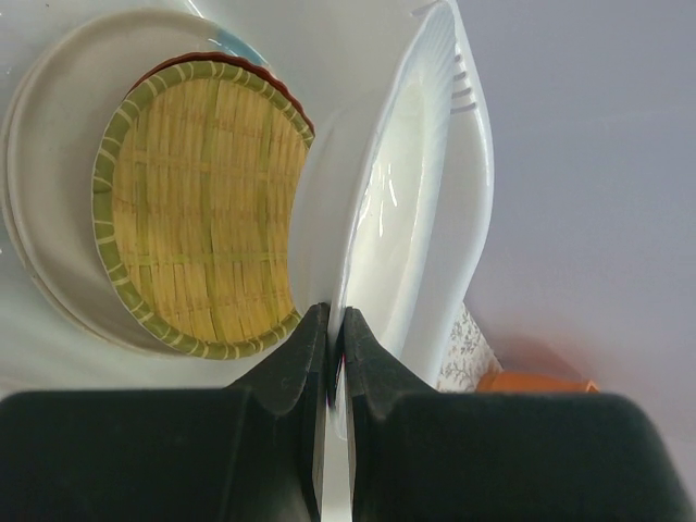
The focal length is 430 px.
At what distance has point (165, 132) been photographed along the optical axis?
0.765ft

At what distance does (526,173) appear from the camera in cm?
41.6

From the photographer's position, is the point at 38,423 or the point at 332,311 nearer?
the point at 38,423

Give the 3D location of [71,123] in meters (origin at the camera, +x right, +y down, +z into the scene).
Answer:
(-0.132, -0.070, 0.208)

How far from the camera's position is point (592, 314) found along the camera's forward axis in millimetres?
580

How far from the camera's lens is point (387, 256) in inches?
9.27

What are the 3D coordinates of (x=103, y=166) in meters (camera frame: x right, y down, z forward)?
(-0.115, -0.048, 0.207)

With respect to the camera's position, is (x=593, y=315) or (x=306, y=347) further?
(x=593, y=315)

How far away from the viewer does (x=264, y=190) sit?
11.54 inches

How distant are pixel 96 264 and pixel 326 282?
0.144m

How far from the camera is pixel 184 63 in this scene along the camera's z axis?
236 millimetres

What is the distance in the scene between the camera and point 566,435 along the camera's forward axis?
1.25 inches

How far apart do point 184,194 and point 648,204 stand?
39.5cm

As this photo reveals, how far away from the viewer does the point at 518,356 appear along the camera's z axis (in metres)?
0.802

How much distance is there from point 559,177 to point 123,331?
388mm

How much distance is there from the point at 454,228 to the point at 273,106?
15.4 centimetres

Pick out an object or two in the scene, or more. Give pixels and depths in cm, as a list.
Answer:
- white plate [404, 218]: 23.8 cm
